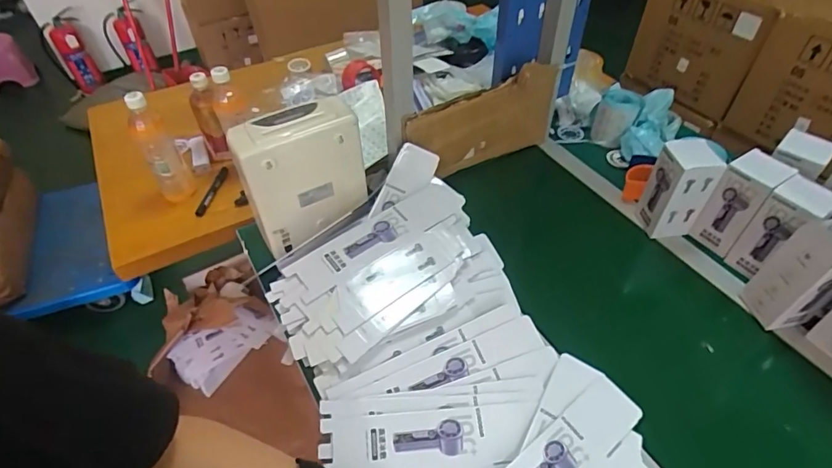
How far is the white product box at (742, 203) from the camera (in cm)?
80.2
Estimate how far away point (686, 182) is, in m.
0.79
